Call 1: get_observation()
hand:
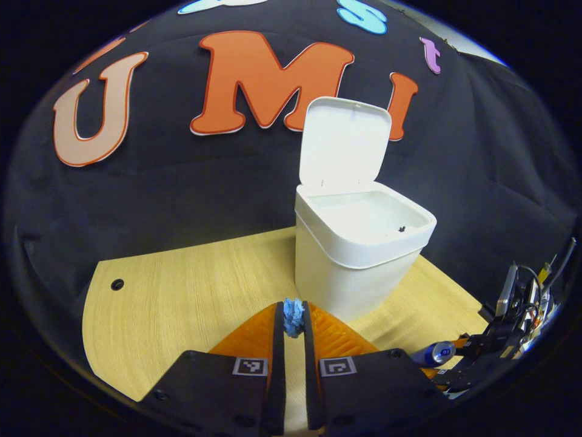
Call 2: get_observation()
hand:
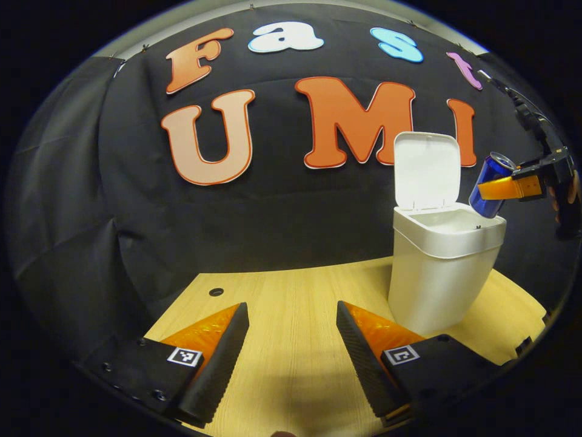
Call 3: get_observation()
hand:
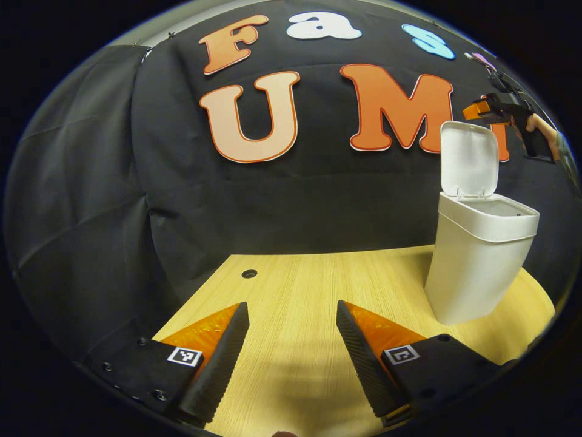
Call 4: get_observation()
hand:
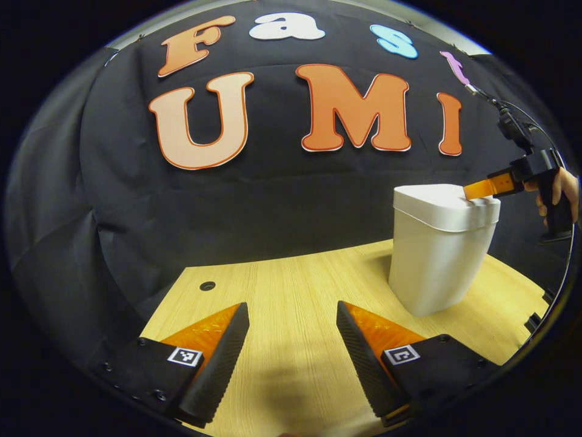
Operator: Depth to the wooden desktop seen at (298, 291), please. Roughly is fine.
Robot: approx. 49 centimeters
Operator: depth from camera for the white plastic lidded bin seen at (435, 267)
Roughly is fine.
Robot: approx. 27 centimeters
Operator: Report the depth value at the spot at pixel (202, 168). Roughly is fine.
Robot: approx. 47 centimeters
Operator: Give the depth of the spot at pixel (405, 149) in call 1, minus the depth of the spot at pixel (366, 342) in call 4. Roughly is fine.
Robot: 56 centimeters
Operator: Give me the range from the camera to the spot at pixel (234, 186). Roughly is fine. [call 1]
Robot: approx. 48 centimeters
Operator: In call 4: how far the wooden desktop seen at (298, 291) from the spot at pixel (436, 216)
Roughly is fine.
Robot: approx. 39 centimeters
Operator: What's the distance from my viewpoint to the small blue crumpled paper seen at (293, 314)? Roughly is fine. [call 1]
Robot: approx. 10 centimeters
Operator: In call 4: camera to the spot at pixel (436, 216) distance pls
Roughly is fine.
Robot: approx. 25 centimeters
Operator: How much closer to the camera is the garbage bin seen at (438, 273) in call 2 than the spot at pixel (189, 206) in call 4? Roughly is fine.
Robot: 27 centimeters
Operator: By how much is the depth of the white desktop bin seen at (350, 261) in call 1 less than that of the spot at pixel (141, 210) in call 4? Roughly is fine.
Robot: 25 centimeters
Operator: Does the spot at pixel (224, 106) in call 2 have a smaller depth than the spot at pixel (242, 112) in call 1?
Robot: no
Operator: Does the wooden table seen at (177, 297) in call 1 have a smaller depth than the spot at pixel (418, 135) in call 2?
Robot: no
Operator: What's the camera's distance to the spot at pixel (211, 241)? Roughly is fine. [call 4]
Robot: approx. 58 centimeters
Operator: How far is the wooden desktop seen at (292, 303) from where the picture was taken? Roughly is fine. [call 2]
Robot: approx. 50 centimeters
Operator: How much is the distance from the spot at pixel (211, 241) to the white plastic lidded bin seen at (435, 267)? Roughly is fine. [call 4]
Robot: approx. 60 centimeters
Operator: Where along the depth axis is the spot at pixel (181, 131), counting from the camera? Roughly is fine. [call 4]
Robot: approx. 41 centimeters
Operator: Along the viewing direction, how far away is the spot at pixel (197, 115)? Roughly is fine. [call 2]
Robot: approx. 43 centimeters
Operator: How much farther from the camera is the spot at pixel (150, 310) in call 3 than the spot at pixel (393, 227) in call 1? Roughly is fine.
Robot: 14 centimeters
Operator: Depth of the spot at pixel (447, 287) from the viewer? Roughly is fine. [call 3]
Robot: approx. 28 centimeters
